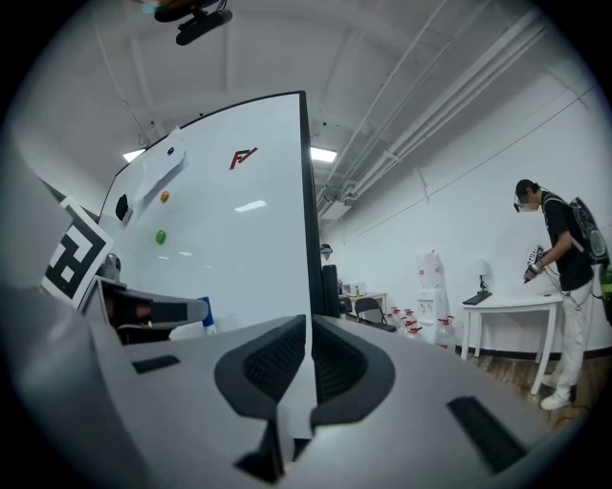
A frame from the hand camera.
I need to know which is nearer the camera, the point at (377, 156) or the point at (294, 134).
The point at (294, 134)
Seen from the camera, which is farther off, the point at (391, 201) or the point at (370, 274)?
The point at (370, 274)
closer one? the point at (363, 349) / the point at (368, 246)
The point at (363, 349)
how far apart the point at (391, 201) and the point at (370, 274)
5.5ft
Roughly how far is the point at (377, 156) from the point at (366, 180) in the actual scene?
2.1ft
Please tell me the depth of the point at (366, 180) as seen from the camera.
8.4ft
